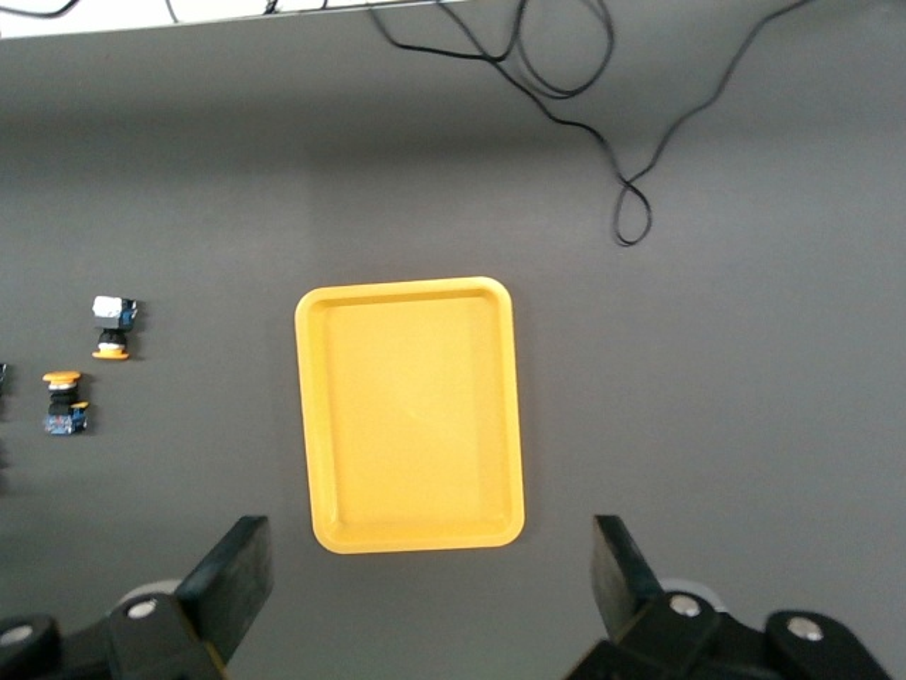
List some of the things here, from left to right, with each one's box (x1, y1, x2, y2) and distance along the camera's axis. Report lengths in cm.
1. small toy robot: [42, 371, 89, 435], 70.6 cm
2. small toy robot: [92, 296, 137, 360], 69.6 cm
3. yellow rectangular tray: [296, 278, 524, 554], 70.1 cm

